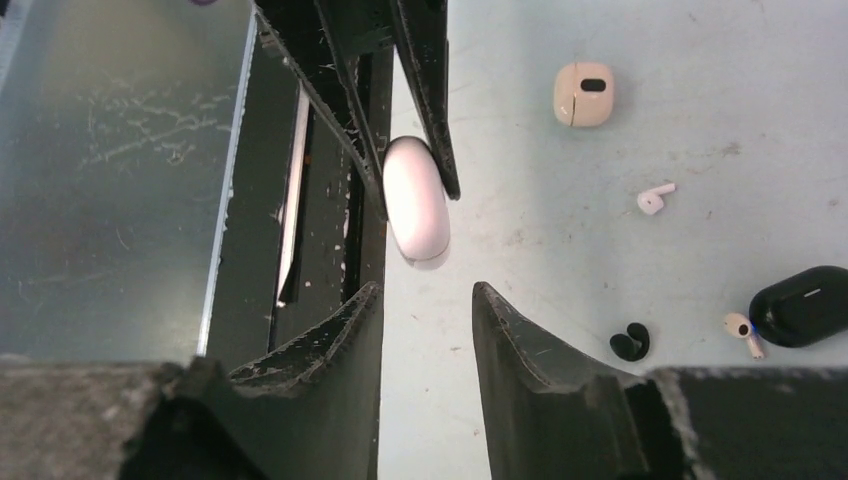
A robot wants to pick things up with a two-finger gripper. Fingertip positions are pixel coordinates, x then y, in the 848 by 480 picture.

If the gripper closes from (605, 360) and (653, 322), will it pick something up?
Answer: Yes

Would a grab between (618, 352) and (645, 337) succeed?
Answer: No

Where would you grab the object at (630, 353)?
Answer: [[599, 363], [664, 327]]

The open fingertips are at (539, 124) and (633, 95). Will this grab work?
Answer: Yes

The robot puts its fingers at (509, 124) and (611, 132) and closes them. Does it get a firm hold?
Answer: No

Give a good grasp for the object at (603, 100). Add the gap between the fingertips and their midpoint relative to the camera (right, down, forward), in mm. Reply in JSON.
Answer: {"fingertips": [[540, 102], [625, 100]], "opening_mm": 66, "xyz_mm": [125, -113, 348]}

